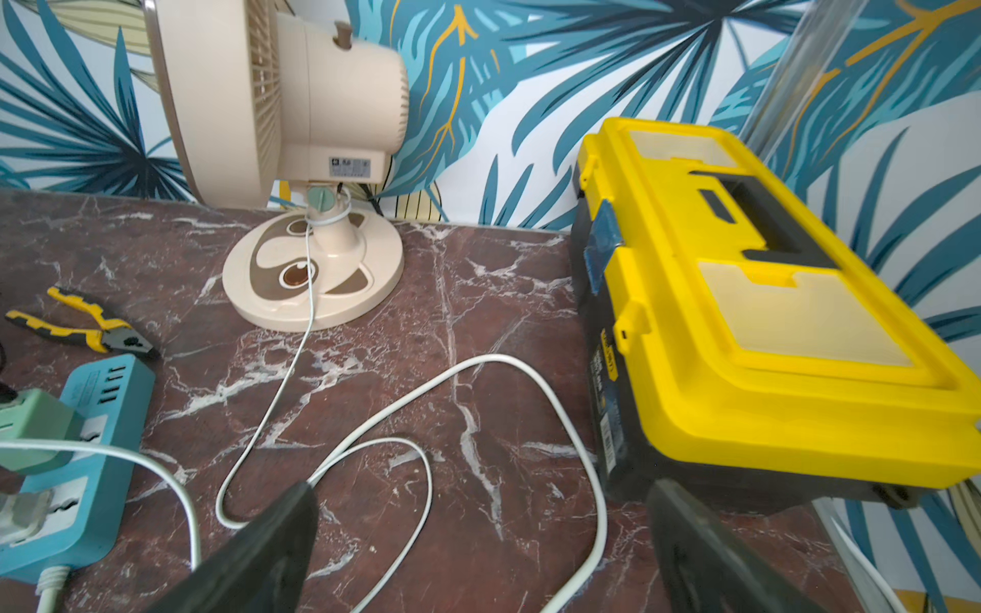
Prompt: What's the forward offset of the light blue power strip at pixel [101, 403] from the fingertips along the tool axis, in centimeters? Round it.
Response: 16

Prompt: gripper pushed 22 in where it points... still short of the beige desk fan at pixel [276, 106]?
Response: no

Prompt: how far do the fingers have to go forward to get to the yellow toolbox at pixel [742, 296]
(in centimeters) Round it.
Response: 13

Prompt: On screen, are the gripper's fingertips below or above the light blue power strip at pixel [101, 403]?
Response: below

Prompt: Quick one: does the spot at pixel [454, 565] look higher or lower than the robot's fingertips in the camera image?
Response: lower

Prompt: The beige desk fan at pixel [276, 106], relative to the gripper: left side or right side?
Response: left

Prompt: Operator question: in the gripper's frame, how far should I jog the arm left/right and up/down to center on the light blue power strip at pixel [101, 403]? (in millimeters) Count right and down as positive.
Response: [-327, 116]

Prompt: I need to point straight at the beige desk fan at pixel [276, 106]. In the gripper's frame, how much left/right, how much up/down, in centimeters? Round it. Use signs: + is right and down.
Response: [-17, -10]

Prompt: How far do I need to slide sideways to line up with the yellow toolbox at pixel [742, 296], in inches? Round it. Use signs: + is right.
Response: 6

